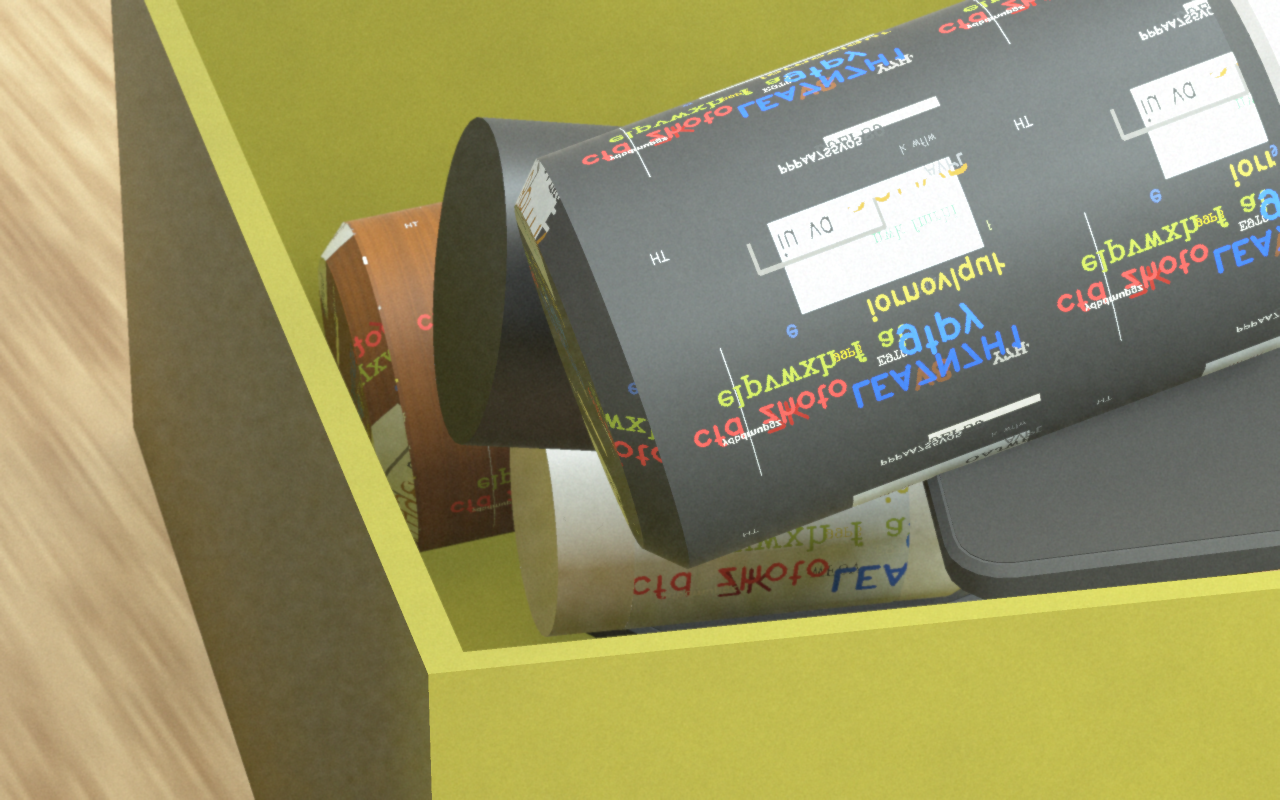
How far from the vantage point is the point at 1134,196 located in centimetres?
81.8

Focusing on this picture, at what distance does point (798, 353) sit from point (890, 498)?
0.511 feet

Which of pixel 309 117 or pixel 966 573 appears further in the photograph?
pixel 309 117

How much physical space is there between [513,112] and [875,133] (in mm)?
289

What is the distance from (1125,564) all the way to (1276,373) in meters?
0.06

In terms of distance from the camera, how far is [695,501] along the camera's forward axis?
82.3cm

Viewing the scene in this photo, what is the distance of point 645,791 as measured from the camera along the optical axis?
0.72 m

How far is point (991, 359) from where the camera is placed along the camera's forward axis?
82.3 cm

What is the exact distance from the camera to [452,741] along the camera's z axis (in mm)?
713

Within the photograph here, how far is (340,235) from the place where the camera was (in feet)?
3.37

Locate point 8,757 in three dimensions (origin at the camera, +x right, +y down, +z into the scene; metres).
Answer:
(-0.122, 0.069, 0.962)

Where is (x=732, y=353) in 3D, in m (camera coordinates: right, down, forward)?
(0.015, -0.008, 0.814)

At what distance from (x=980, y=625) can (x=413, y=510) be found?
0.993ft

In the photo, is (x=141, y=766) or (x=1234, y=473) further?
(x=141, y=766)

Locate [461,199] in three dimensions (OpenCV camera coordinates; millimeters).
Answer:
(-33, -37, 922)

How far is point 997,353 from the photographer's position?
2.698 ft

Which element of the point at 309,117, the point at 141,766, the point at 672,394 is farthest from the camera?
the point at 309,117

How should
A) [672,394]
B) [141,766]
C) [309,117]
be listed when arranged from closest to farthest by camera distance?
[672,394]
[141,766]
[309,117]

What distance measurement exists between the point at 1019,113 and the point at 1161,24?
0.03 metres

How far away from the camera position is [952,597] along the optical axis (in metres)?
1.00

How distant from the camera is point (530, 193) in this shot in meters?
0.84

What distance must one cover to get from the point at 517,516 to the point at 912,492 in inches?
3.26

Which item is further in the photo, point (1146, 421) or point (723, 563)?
point (723, 563)
